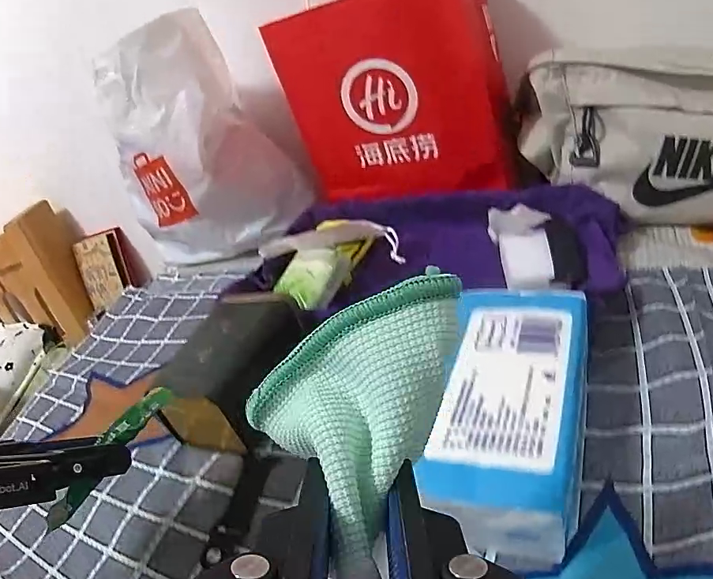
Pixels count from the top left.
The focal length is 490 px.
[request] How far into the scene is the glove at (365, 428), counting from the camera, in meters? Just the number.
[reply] 0.106
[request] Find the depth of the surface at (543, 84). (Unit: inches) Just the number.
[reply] 17.3
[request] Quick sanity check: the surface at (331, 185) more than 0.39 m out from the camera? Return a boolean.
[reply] True
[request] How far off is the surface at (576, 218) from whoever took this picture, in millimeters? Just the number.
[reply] 415
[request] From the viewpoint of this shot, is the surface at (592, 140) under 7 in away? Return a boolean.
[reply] False
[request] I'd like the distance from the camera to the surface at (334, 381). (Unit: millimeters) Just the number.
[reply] 112
